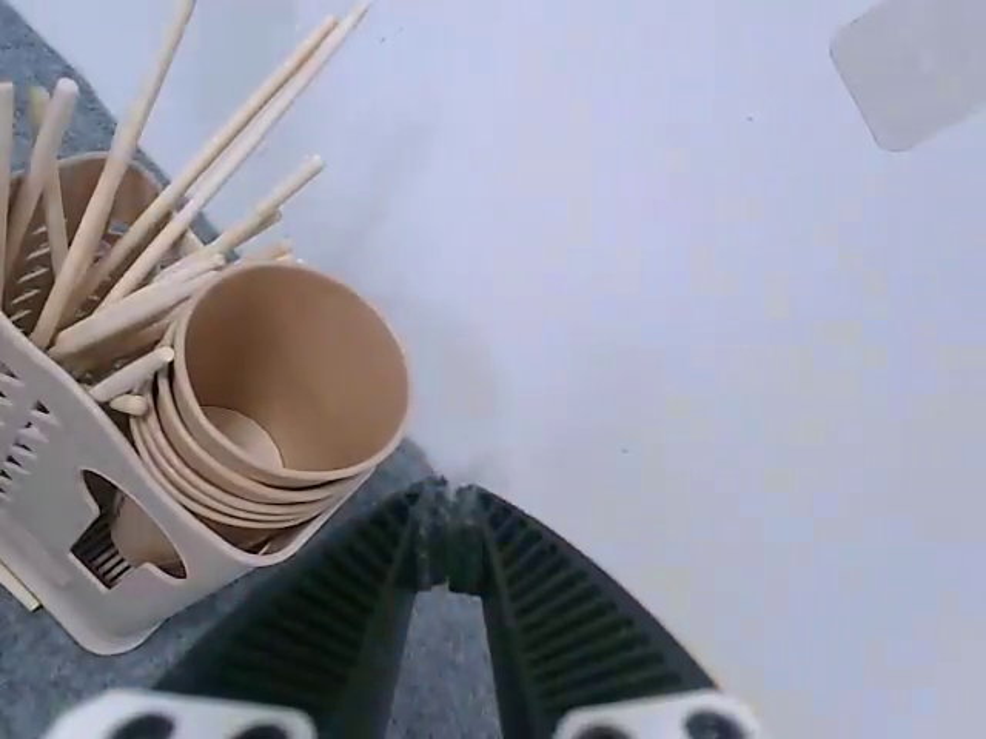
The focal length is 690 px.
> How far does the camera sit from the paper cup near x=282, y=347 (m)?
I'd estimate 0.255m.
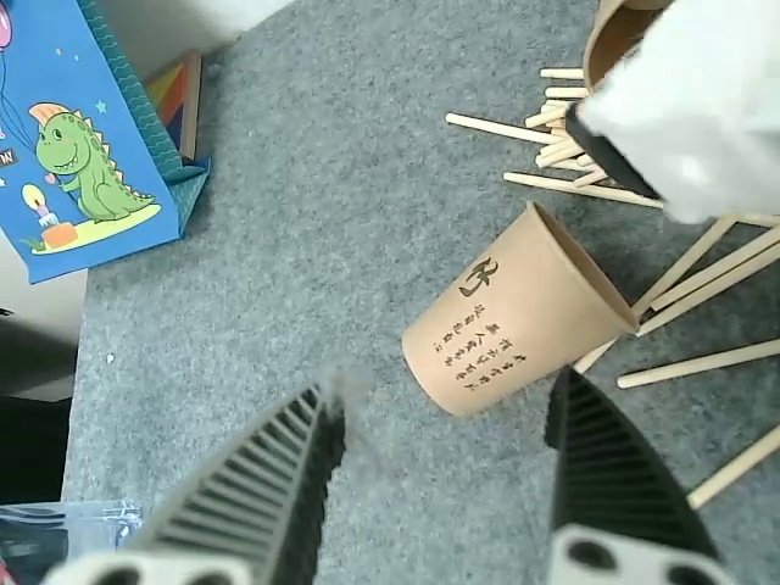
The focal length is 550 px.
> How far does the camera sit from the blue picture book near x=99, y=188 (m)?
I'd estimate 0.434m.
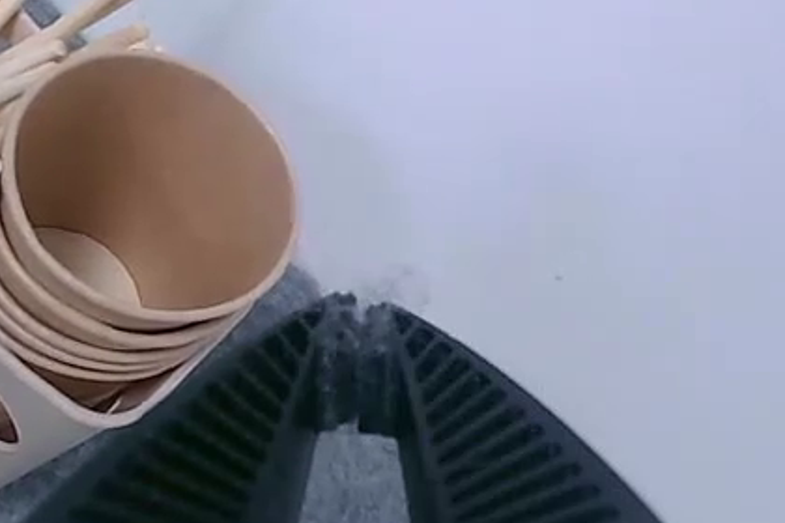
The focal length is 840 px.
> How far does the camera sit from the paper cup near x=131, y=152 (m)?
I'd estimate 0.250m.
